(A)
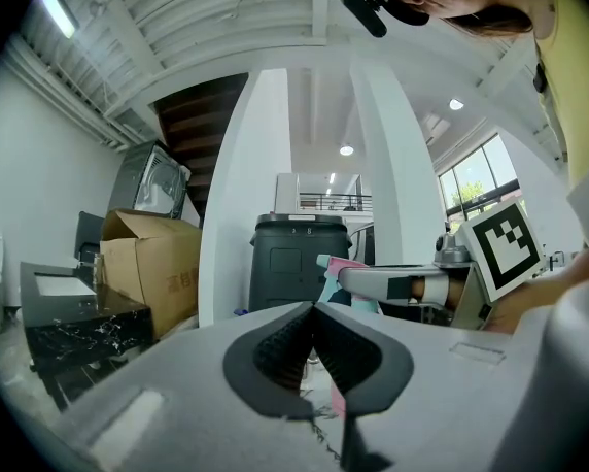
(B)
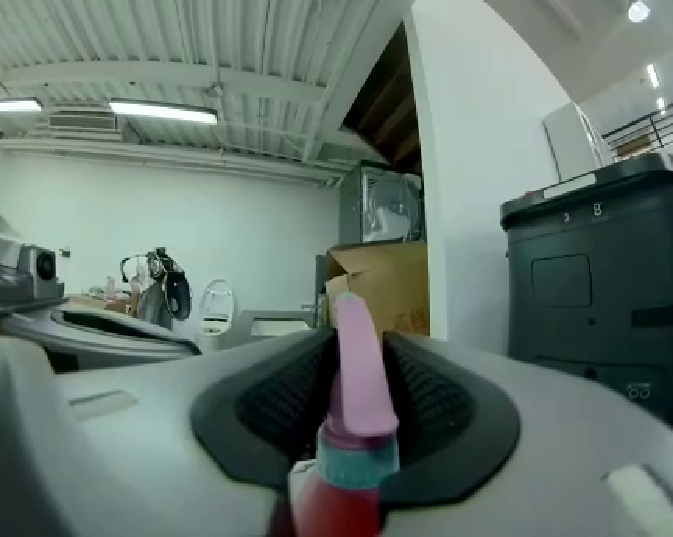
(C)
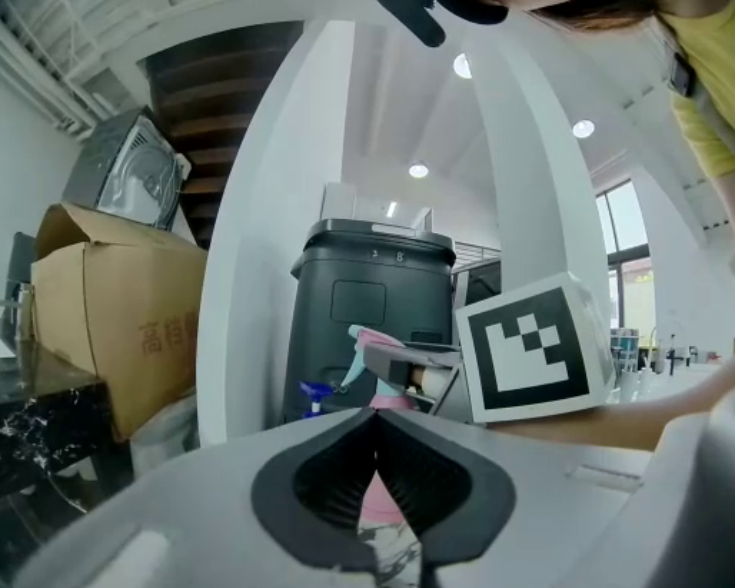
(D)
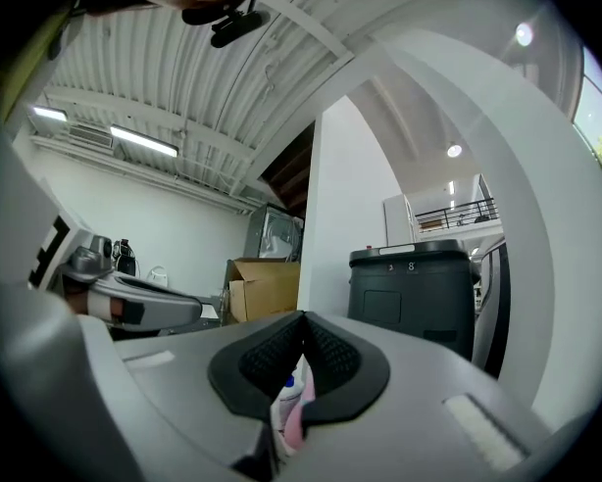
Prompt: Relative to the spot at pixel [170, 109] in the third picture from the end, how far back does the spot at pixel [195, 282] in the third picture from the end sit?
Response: 1293 millimetres

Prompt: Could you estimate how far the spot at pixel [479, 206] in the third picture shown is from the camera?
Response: 5956 millimetres

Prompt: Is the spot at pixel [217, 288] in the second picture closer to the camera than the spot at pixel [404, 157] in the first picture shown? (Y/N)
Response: N

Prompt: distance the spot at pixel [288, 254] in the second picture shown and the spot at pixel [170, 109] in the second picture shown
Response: 2258 millimetres

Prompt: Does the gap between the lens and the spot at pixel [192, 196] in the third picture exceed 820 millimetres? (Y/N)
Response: Y

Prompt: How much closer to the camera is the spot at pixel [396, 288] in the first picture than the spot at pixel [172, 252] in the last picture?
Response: 2195 millimetres

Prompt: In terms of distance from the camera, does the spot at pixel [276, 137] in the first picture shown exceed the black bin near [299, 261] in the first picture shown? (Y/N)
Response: Y

